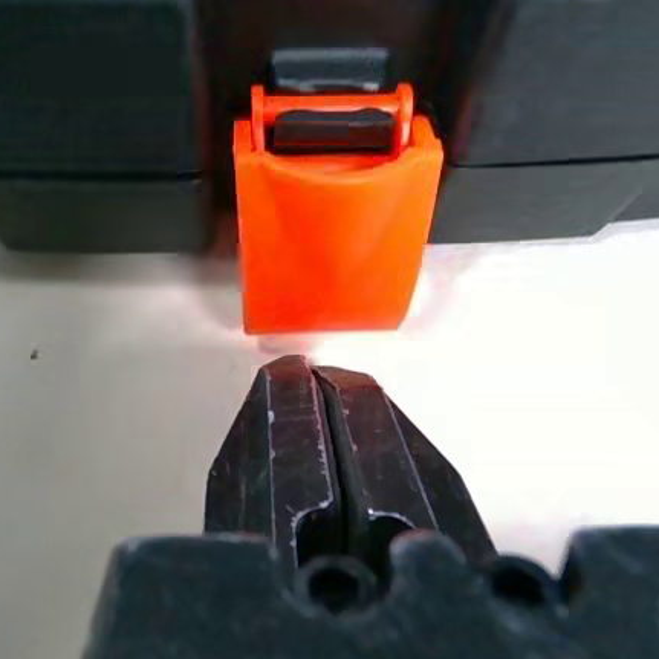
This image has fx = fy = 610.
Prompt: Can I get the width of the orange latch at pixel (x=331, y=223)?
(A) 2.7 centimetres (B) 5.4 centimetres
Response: (A)

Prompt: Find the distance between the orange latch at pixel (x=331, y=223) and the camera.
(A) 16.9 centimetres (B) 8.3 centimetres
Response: (B)

